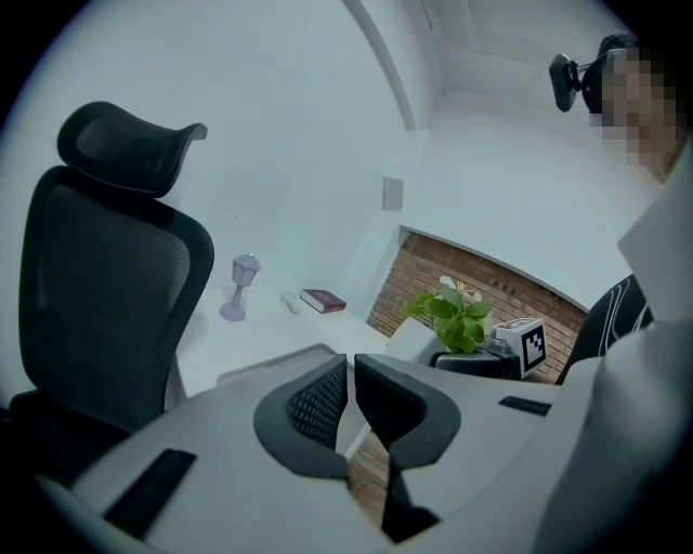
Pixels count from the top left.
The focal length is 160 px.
- From the camera's point of view, is the point at <393, 238> or the point at <382, 366> farther away?
- The point at <393, 238> is farther.
- hey which is further back, the point at <253, 145> or the point at <458, 211>
- The farther one is the point at <458, 211>.
- Depth estimate for the point at <315, 139>, please.
- Close to 51.5 cm.
- Which lies at a shorter distance from the camera: the point at <442, 273> or the point at <293, 294>?
- The point at <293, 294>, by the look of it.
